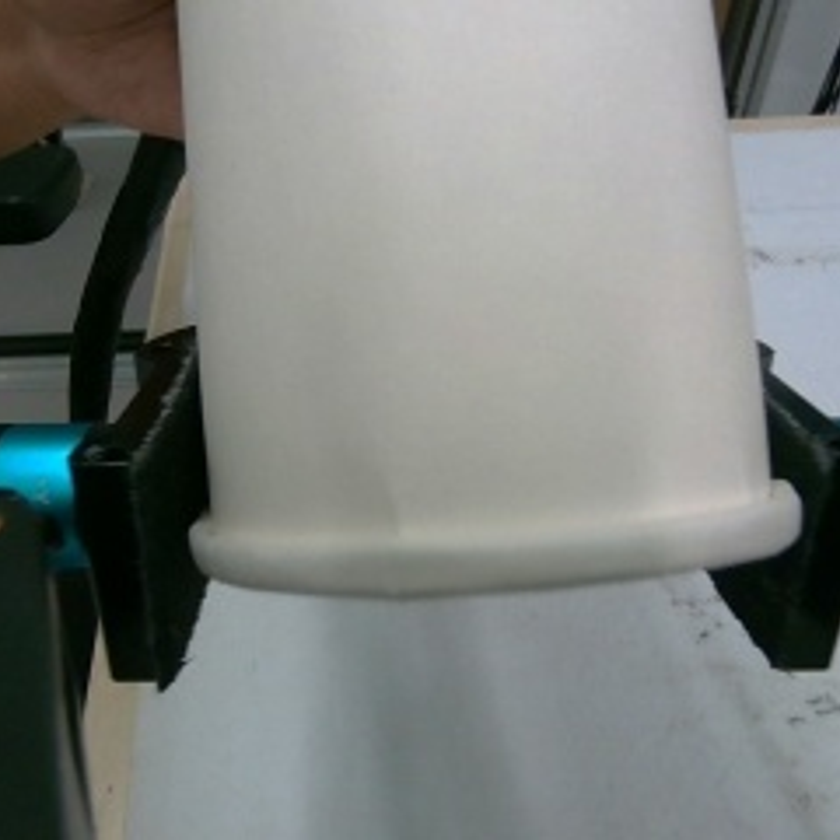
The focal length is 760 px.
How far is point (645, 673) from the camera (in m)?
0.187
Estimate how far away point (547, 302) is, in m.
0.074
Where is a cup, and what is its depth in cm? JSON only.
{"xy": [467, 264], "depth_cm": 7.3}
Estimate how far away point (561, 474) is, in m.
0.074
